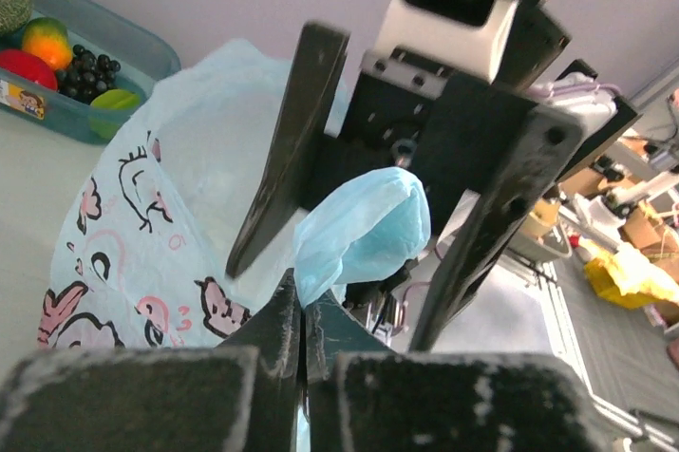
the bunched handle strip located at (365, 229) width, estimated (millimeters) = 39
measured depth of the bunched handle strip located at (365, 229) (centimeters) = 10.5
